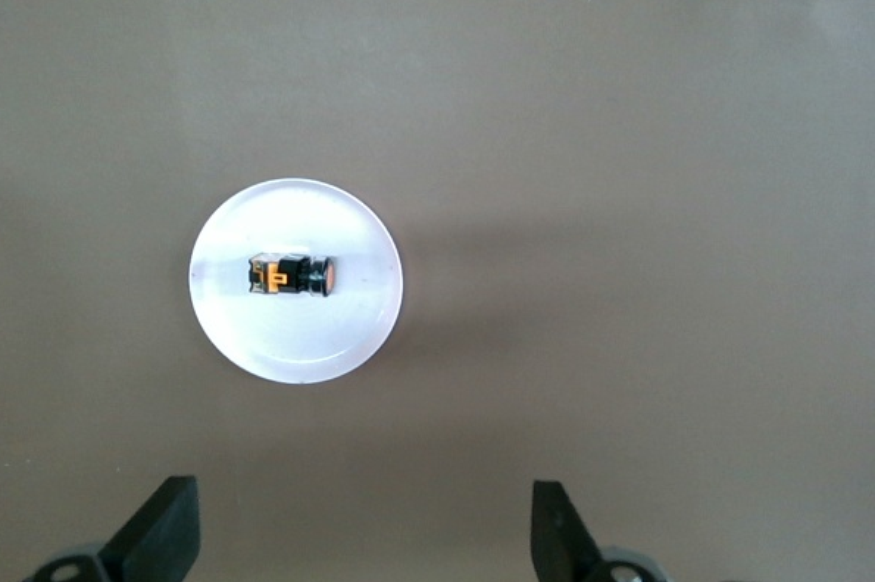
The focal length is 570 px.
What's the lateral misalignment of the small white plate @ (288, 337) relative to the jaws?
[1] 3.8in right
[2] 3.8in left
2
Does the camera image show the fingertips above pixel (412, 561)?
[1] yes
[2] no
1
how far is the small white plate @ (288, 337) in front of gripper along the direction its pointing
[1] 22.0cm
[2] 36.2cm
2
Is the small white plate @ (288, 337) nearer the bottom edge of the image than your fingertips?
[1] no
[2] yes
1
